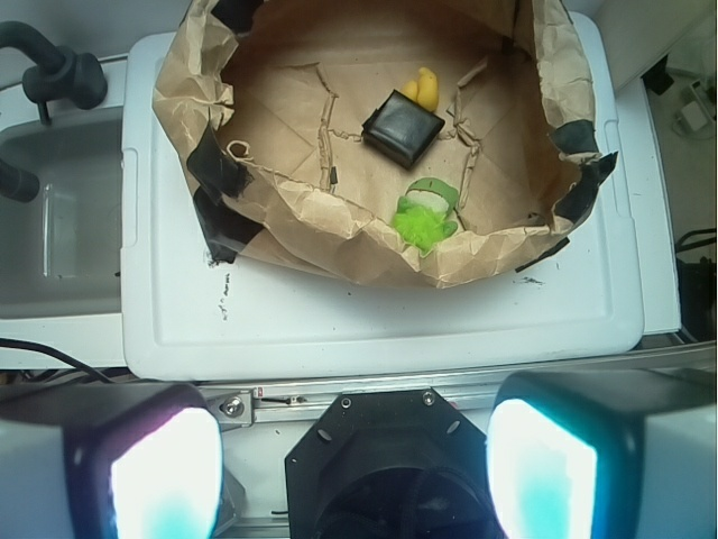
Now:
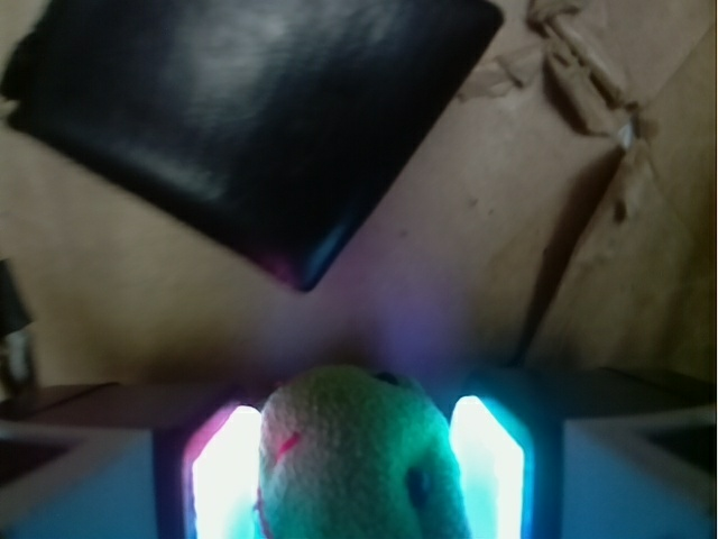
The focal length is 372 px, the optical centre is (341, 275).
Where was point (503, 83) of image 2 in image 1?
[448, 136]
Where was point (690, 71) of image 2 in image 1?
[492, 132]
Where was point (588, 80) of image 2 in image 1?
[466, 135]
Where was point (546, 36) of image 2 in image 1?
[457, 127]
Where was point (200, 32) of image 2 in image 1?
[400, 121]
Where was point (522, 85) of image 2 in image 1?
[452, 137]
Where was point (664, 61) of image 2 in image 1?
[485, 130]
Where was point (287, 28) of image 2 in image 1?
[413, 121]
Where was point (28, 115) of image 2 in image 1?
[370, 130]
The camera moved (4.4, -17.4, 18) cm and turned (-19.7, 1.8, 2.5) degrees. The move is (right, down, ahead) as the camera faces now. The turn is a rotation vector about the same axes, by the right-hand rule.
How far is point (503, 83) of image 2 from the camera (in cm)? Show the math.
Match in image 1: (448, 136)
Lens distortion: small
Corrected for the turn = (448, 136) rotated by (19.7, -1.8, -2.5) degrees = (447, -43)
Shift in y = -43 − 83 = -126 px
Pixels from centre = -43 − 275 = -318 px
Depth = (focal length × move down − pixels from centre × move ahead) ÷ shift = (372 × (-17.4) − (-318) × 18) ÷ (-126) = (-6472.8 − (-5724)) ÷ (-126) = -748.8 ÷ (-126) = 5.9 cm
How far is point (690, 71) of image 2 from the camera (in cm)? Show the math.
Match in image 1: (492, 132)
Lens distortion: too large to triangulate
Depth ≈ 5.5 cm
